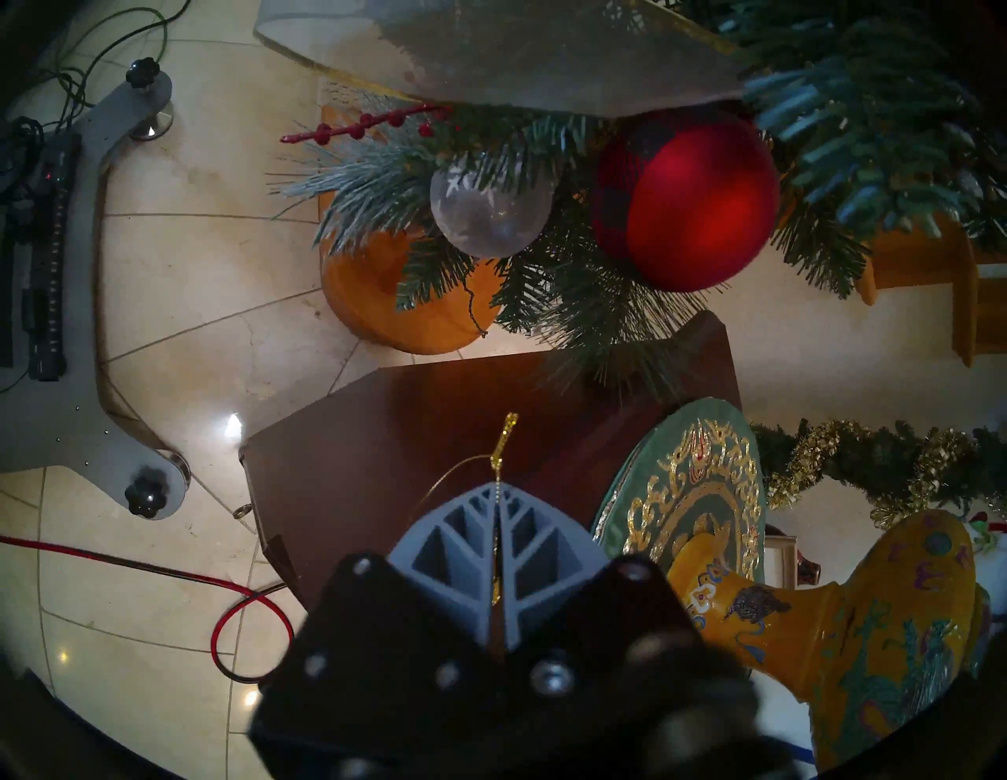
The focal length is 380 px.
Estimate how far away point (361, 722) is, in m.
0.042
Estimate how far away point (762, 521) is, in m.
0.299
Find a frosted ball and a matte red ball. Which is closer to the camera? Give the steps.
Frosted ball: at (489, 213), depth: about 22.5 cm
Matte red ball: at (691, 202), depth: about 13.0 cm
Comparison: 13.0 < 22.5
Closer: matte red ball
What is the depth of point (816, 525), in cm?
88.3
